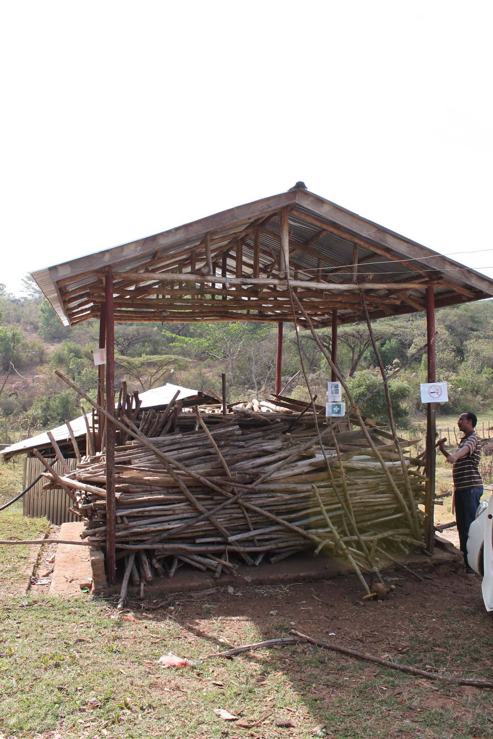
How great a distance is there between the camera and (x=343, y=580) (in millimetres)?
5918

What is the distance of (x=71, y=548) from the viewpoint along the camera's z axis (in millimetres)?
7059

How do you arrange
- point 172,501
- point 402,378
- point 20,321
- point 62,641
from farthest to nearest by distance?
point 20,321 > point 402,378 > point 172,501 > point 62,641

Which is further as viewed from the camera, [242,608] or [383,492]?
[383,492]

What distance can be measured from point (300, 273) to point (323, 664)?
640 cm

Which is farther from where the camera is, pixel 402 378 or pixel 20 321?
pixel 20 321

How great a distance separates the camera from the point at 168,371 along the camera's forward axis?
27859 millimetres

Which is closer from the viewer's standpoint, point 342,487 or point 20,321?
point 342,487

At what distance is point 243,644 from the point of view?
4.36m

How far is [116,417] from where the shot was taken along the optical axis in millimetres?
7176

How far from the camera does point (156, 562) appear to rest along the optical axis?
569 centimetres

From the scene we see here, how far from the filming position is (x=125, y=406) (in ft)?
27.6

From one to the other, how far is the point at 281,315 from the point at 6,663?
759 cm

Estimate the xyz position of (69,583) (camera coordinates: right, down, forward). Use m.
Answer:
(-2.06, 2.48, 5.77)

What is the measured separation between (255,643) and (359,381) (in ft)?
57.2

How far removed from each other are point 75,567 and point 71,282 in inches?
140

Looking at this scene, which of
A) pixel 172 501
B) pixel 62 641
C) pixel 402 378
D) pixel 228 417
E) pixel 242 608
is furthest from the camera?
pixel 402 378

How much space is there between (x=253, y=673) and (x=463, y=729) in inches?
59.1

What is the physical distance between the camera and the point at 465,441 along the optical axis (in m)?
6.16

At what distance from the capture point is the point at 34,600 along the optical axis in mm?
5246

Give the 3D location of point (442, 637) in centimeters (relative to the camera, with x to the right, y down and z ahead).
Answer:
(180, 245, 455)

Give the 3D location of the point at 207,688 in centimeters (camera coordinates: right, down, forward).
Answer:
(-29, 234, 364)

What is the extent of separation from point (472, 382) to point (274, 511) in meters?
22.0
